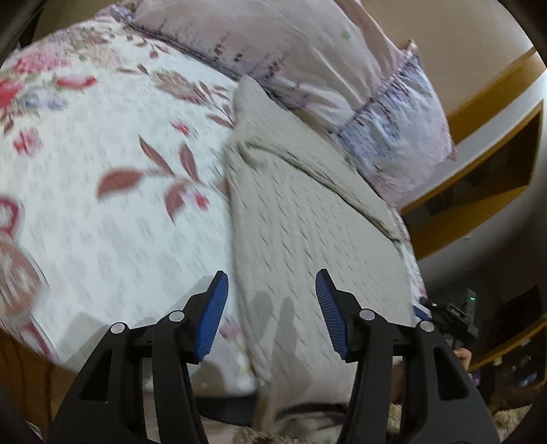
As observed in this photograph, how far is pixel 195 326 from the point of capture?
0.07 m

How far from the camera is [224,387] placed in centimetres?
8.7

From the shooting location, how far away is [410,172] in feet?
1.79

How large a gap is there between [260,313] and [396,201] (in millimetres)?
697

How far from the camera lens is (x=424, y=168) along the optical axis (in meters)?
0.54

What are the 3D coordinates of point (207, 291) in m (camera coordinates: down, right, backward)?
(0.033, -0.031, -0.092)

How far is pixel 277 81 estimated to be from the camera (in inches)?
12.38

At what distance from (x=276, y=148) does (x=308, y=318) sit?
0.626 ft

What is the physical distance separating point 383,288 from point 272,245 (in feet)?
0.73

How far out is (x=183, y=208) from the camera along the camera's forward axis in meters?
0.13

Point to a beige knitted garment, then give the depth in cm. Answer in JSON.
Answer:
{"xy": [307, 232], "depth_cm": 20.2}

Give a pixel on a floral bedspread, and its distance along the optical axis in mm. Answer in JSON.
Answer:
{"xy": [112, 164], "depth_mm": 102}

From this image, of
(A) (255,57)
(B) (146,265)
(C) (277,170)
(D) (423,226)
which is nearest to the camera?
(B) (146,265)

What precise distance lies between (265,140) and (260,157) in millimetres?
39

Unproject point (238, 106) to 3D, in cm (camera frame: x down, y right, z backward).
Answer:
(-14.3, -4.3, -23.2)

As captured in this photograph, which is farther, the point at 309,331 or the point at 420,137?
the point at 420,137

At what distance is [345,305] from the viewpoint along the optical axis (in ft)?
0.28

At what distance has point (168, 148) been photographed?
14.1cm

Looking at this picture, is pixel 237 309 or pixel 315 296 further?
pixel 315 296
